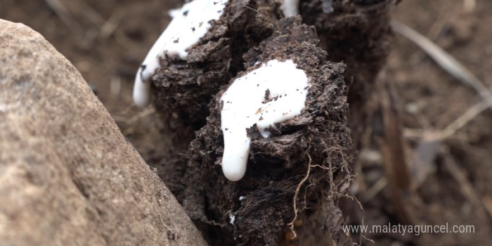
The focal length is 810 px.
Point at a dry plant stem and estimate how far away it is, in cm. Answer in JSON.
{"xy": [394, 150], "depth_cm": 23.1}
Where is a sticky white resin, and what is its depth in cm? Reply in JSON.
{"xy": [258, 109], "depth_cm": 15.1}
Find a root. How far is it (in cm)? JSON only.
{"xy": [297, 194], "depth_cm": 15.4}
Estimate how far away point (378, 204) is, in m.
0.246
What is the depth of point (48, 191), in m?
0.126
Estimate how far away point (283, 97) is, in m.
0.151
